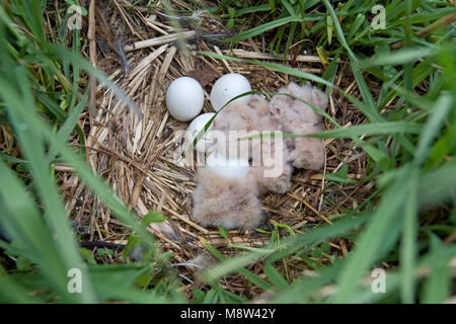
> In the real world, how wide is the owl chick at column 257, row 147 in centimetres? Roughly is fine. Leave out the unit.
5
> width of the white egg at column 184, row 98 in centimetres? Roughly is fine. Leave out the unit.
3
> What's the camera's distance to the owl chick at column 257, row 147 in centimetres? Roughly is fine. Leave out the unit.
43
> How long is the owl chick at column 257, row 147 in actual size in centimetres? Roughly is fine. Leave out the unit.
9
> How long is it, the downy chick at column 301, row 124 in centimetres? Roughly is fine. Leave out the unit.
8
> How far apart, point to point, are the white egg at column 184, row 98 and the downy chick at column 301, row 124 in centimetres? Roughly is fine. Leave out the unit.
10
